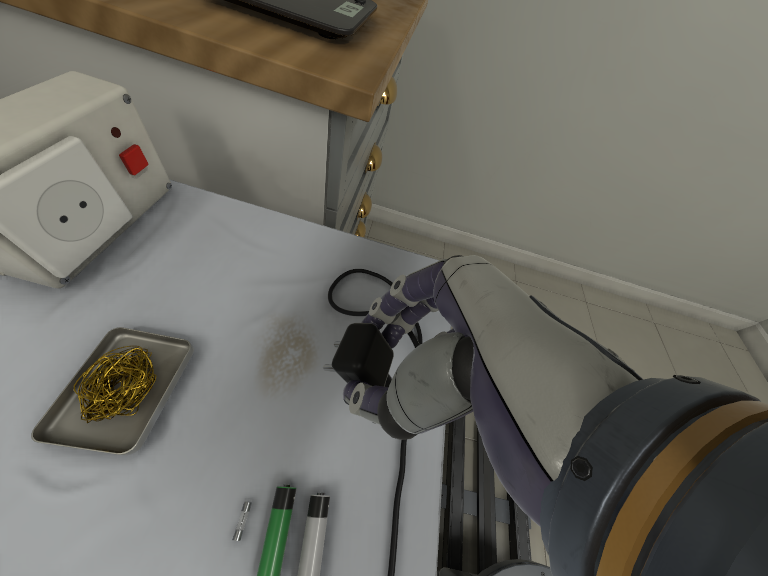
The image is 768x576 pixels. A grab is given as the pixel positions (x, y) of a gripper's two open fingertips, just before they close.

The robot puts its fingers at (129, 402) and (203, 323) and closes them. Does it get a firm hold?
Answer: No

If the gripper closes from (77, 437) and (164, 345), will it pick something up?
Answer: Yes

